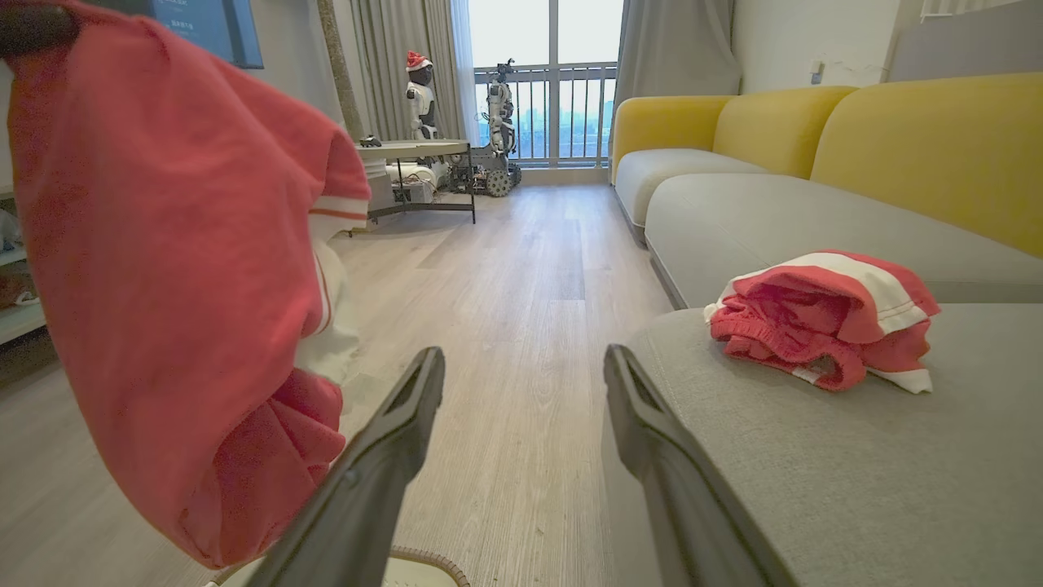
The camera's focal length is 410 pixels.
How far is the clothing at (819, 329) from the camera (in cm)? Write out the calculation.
Physical size ≈ 11.8 cm
Edges: (813, 383), (829, 250)
Size in pixels = √((829 - 813)² + (383 - 250)²) = 134 px
Distance = focal length · physical size / size in pixels = 410 · 11.8 / 134 = 36.1 cm
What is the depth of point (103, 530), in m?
0.665
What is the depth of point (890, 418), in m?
0.312
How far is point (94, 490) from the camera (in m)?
0.745
